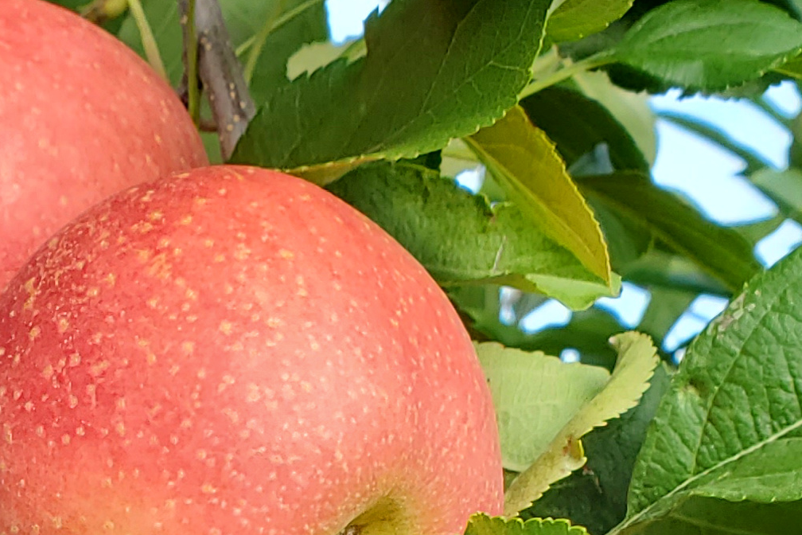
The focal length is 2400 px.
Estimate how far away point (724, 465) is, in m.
0.344
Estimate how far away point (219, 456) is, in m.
0.310
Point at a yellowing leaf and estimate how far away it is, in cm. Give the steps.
Pixel: (543, 187)
Edge pixels: (492, 123), (619, 287)
Apparent span = √((619 − 492)² + (287 − 123)²) = 207 px
Actual span ≈ 3.1 cm
Depth = focal length × actual span ÷ apparent span = 2400 × 3.1 ÷ 207 = 35.9 cm
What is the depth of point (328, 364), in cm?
31.3
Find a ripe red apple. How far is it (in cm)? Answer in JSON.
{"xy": [216, 470], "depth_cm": 31.0}
